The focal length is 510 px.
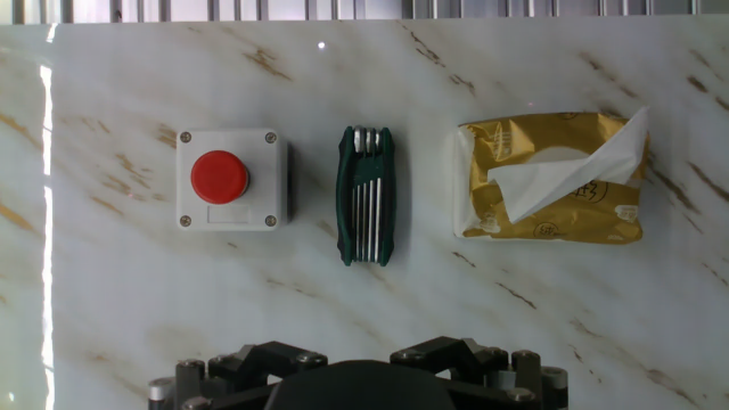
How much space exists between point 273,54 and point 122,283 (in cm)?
22.1

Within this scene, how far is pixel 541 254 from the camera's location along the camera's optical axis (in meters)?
0.423

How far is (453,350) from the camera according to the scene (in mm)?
152

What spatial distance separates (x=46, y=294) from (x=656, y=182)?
503 millimetres

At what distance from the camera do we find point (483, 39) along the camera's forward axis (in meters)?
0.422

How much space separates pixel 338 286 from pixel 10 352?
10.55 inches

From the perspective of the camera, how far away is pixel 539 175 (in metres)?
0.350

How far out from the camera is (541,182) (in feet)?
1.141

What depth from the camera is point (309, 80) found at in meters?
0.418

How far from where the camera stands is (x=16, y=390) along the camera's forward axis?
413 millimetres

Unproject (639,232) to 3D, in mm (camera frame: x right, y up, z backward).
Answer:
(196, -23, -373)

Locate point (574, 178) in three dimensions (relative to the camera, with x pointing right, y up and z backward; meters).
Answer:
(0.135, 0.014, -0.337)

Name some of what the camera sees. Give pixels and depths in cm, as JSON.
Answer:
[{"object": "marble table", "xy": [341, 319], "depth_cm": 41.9}]

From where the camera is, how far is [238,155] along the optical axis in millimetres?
350

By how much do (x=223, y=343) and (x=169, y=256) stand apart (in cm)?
8.3
